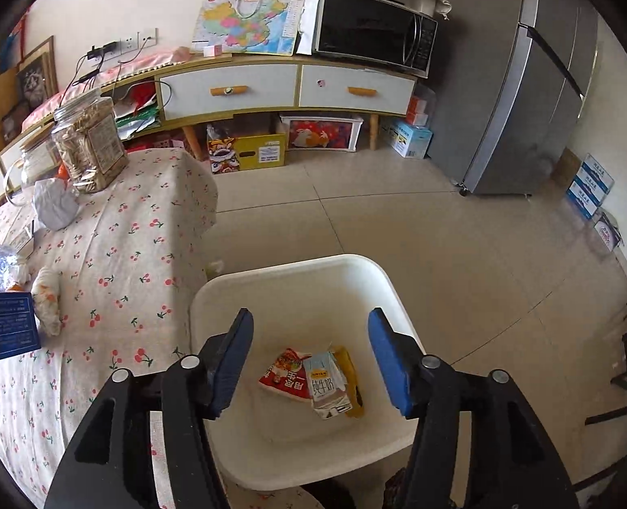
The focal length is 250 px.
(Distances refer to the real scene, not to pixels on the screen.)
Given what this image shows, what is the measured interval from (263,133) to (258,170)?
181 millimetres

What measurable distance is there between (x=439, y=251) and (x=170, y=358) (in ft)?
2.40

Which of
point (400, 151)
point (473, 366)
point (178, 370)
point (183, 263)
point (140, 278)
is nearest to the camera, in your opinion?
point (178, 370)

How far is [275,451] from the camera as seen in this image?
303mm

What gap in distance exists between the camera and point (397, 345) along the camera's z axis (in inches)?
3.33

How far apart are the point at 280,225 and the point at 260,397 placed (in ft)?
1.48

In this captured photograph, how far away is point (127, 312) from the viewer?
0.551ft

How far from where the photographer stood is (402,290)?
0.59 m

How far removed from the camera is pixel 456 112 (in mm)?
804

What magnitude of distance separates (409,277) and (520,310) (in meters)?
0.42

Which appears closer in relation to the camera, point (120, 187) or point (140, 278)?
point (140, 278)

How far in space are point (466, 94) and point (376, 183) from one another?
569 mm

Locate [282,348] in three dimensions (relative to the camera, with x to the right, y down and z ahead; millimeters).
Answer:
(-53, 163, 411)

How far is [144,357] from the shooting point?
0.15 metres

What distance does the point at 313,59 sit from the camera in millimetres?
672

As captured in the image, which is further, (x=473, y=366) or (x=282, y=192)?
(x=282, y=192)

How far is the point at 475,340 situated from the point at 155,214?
701 mm

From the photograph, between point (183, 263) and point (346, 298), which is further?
point (346, 298)

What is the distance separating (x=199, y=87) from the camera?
0.62m

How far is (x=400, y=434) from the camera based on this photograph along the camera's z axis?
19.6cm

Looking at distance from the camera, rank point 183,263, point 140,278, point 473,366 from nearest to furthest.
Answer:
1. point 140,278
2. point 183,263
3. point 473,366

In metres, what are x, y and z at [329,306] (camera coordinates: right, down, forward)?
(0.022, 0.072, 0.343)

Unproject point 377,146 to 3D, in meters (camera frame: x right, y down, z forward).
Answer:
(0.307, -0.513, 1.091)
